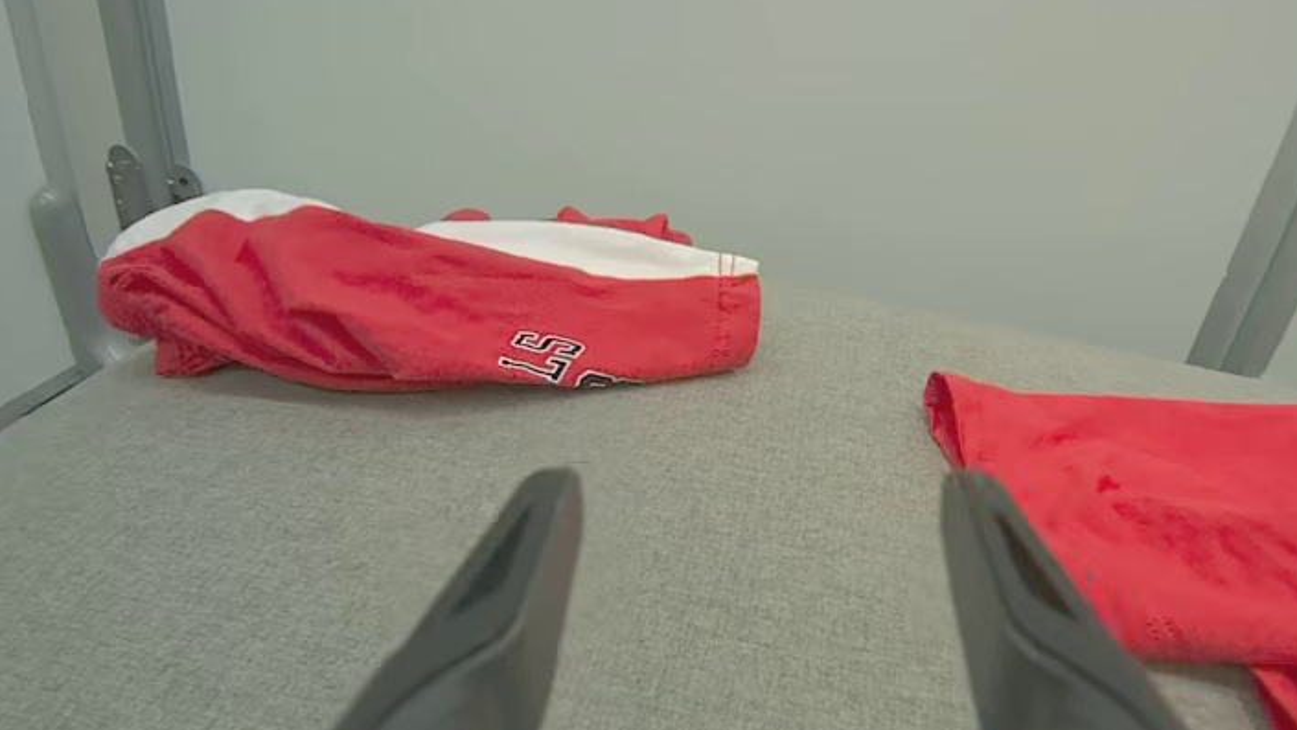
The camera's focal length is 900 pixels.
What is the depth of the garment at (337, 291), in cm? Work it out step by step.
True size ~ 25.1 cm
Endpoints: (98, 276), (757, 319)
Apparent size = sqrt((757 - 98)**2 + (319 - 276)**2) = 660 px
Distance = focal length * true size / apparent size = 900 * 25.1 / 660 = 34.2 cm
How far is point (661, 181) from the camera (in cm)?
74.5
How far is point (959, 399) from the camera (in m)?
0.352
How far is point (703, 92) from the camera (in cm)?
70.0
